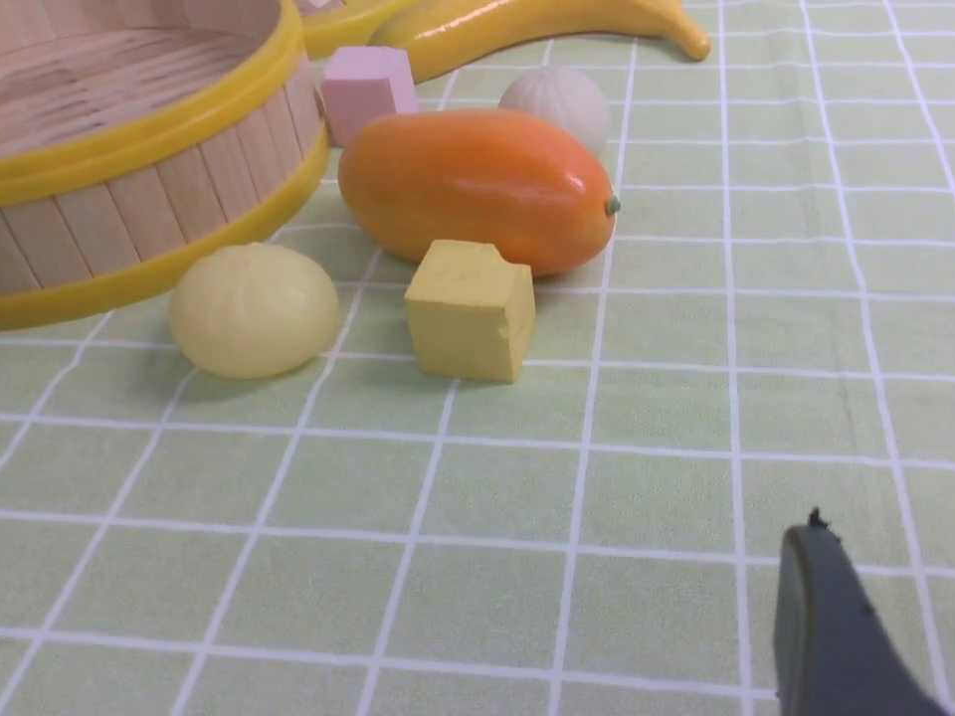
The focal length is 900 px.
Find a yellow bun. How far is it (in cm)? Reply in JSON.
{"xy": [253, 299], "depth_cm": 30.7}
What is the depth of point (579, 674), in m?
0.235
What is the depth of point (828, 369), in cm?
30.1
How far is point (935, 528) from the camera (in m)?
0.255
